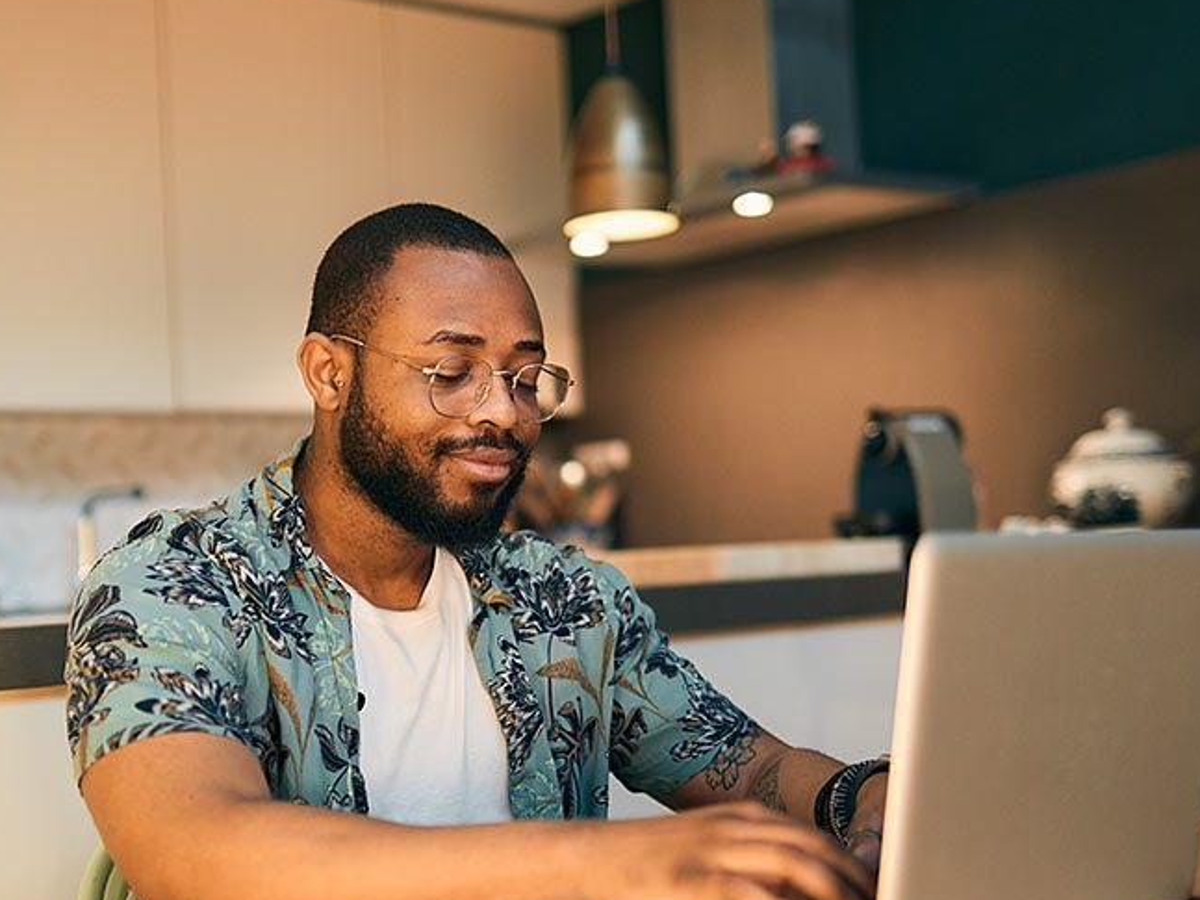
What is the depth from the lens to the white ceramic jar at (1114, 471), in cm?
343.8
